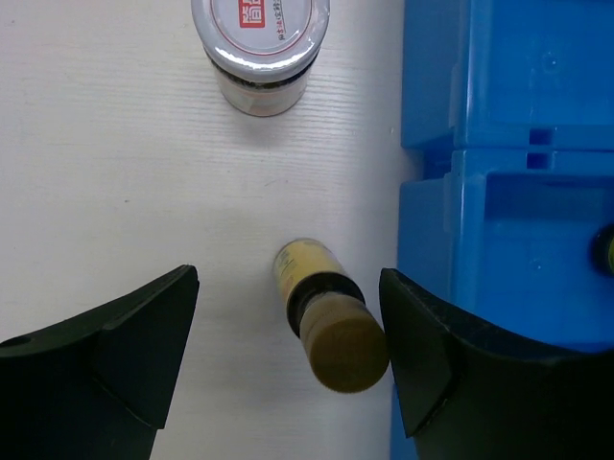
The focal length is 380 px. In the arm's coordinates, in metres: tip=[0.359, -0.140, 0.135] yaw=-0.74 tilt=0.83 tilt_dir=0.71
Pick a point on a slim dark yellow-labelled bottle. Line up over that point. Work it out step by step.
Slim dark yellow-labelled bottle: at (326, 316)
Where the gripper would land: (271, 246)
Offset right in the picture: about 0.013 m
Offset up in the picture: about -0.011 m
Picture right, in the arm's axes = (cos(yaw), sin(yaw)) = (cos(-0.74), sin(-0.74)) = (0.738, -0.674)
Picture up, in the arm's axes = (-sin(yaw), cos(yaw)) = (0.674, 0.738)
Move = offset right * picture right + offset up * picture up = 0.013 * (0.738, -0.674) + (-0.011) * (0.674, 0.738) = (0.002, -0.017) m
Target = tip + move = (0.359, -0.140) + (0.002, -0.017) = (0.361, -0.157) m
Length of the move = sqrt(0.002^2 + (-0.017)^2) = 0.017 m
Lined up to begin with (within 0.02 m)? 0.017 < 0.02, so yes
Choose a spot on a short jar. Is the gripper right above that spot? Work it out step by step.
Short jar: at (260, 53)
Where the gripper would land: (271, 246)
Offset right in the picture: about -0.009 m
Offset up in the picture: about 0.096 m
Picture right, in the arm's axes = (cos(yaw), sin(yaw)) = (cos(-0.74), sin(-0.74)) = (0.738, -0.674)
Picture up, in the arm's axes = (-sin(yaw), cos(yaw)) = (0.674, 0.738)
Move = offset right * picture right + offset up * picture up = -0.009 * (0.738, -0.674) + 0.096 * (0.674, 0.738) = (0.058, 0.077) m
Target = tip + move = (0.359, -0.140) + (0.058, 0.077) = (0.417, -0.063) m
Length of the move = sqrt(0.058^2 + 0.077^2) = 0.096 m
Lined up (within 0.02 m)? 0.096 >= 0.02, so no
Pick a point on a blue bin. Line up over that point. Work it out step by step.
Blue bin: at (508, 192)
Where the gripper would land: (271, 246)
Offset right in the picture: about 0.177 m
Offset up in the picture: about 0.040 m
Picture right, in the arm's axes = (cos(yaw), sin(yaw)) = (cos(-0.74), sin(-0.74)) = (0.738, -0.674)
Picture up, in the arm's axes = (-sin(yaw), cos(yaw)) = (0.674, 0.738)
Move = offset right * picture right + offset up * picture up = 0.177 * (0.738, -0.674) + 0.040 * (0.674, 0.738) = (0.158, -0.090) m
Target = tip + move = (0.359, -0.140) + (0.158, -0.090) = (0.517, -0.230) m
Length of the move = sqrt(0.158^2 + (-0.090)^2) = 0.182 m
Lined up to begin with (within 0.02 m)? 0.182 >= 0.02, so no
